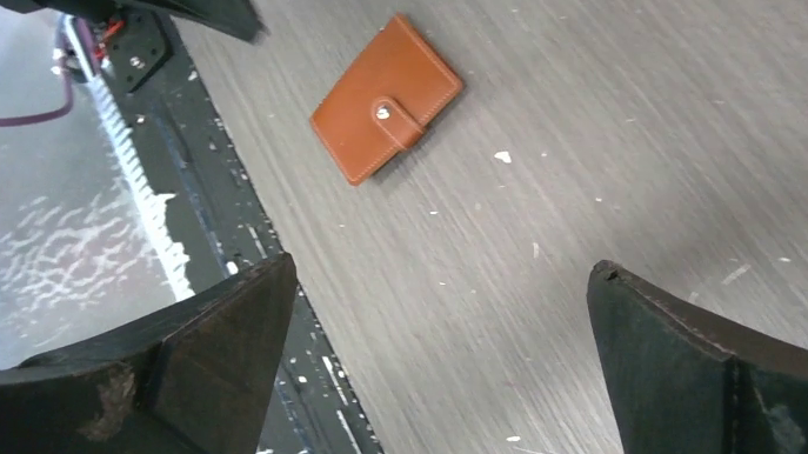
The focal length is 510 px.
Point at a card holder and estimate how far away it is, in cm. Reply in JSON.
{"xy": [398, 85], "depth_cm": 35.1}
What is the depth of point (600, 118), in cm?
31.2
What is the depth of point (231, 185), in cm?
43.5
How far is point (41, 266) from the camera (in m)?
0.539
